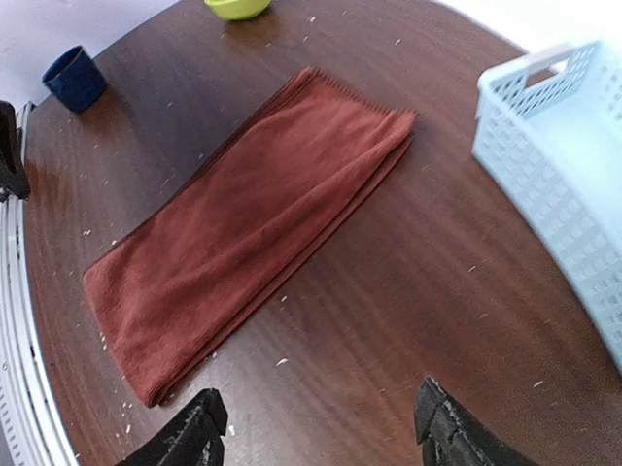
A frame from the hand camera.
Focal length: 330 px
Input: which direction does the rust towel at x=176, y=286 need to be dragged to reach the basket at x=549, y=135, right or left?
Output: right
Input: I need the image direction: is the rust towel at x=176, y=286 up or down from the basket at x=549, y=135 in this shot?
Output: down
